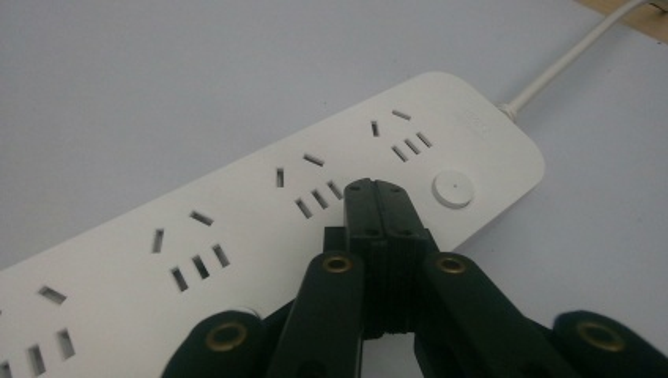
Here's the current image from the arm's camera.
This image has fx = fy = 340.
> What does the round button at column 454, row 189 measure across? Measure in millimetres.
roughly 15 mm
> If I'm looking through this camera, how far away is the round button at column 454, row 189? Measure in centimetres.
roughly 11.9 cm
